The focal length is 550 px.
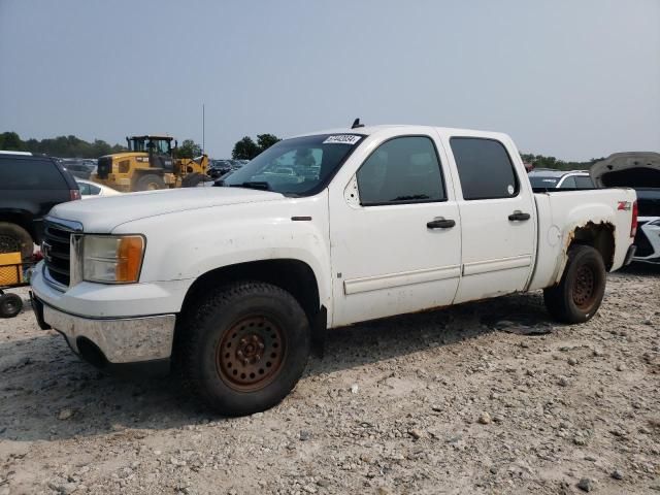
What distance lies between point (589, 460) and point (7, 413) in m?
3.47

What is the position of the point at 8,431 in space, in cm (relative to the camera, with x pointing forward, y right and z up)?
(323, -189, -108)

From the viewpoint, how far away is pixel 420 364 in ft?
14.4

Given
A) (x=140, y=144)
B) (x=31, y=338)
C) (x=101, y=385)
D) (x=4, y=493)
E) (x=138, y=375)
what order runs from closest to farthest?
(x=4, y=493) → (x=138, y=375) → (x=101, y=385) → (x=31, y=338) → (x=140, y=144)

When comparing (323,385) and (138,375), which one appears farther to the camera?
(323,385)

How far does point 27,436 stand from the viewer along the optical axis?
3.18 m

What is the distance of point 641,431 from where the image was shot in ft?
10.7

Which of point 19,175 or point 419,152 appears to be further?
point 19,175

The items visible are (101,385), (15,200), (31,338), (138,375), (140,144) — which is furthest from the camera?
(140,144)

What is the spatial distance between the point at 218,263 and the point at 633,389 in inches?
119

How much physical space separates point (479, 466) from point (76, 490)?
6.61 feet

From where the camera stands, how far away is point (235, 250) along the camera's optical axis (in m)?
3.24

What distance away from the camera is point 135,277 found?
9.89ft

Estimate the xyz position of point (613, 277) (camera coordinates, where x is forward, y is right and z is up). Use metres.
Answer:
(8.19, 4.21, -0.45)

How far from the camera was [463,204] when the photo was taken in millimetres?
4312

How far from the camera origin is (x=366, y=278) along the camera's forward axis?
3.80 meters

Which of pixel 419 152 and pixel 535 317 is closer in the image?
pixel 419 152

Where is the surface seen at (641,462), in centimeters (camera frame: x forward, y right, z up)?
(293, 166, -114)

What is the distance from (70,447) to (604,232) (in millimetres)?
5186

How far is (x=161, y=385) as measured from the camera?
3.94 metres

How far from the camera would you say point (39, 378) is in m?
4.02

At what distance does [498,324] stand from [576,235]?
1176 millimetres

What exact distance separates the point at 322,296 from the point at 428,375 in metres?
1.14
